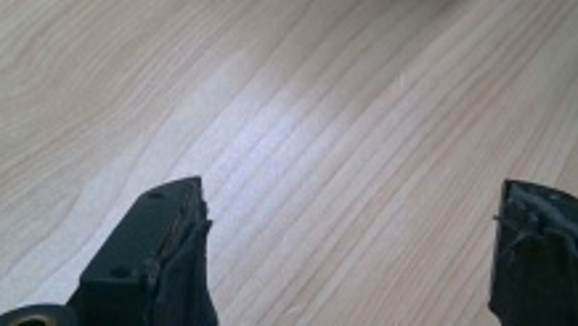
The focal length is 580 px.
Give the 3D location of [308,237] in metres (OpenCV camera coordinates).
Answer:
(0.006, 0.024, 0.183)

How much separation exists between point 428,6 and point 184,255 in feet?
0.605

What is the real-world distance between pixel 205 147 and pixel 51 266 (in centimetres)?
6.0

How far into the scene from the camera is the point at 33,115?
184 mm

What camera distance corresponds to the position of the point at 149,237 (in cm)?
8.4

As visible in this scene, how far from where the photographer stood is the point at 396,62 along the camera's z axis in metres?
0.223

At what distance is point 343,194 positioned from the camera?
7.58 inches

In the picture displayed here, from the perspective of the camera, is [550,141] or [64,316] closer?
[64,316]

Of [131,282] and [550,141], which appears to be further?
[550,141]

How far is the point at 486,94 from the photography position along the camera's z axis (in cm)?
22.5

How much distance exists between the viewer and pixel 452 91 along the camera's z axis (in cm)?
22.2

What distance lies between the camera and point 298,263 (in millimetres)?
178

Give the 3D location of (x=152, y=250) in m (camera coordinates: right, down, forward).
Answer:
(-0.019, 0.012, 0.080)

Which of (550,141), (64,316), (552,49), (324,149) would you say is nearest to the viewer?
(64,316)

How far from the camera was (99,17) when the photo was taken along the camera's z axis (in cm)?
20.6

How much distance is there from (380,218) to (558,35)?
0.404 feet

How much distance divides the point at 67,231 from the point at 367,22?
135 millimetres

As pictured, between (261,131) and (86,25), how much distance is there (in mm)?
71

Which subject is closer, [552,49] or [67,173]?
[67,173]

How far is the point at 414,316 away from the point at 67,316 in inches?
5.10

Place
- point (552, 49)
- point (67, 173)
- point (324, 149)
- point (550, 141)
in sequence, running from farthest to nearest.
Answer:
point (552, 49) → point (550, 141) → point (324, 149) → point (67, 173)

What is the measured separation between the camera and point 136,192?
0.179m

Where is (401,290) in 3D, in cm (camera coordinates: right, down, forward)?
(3.6, 4.1, 18.1)
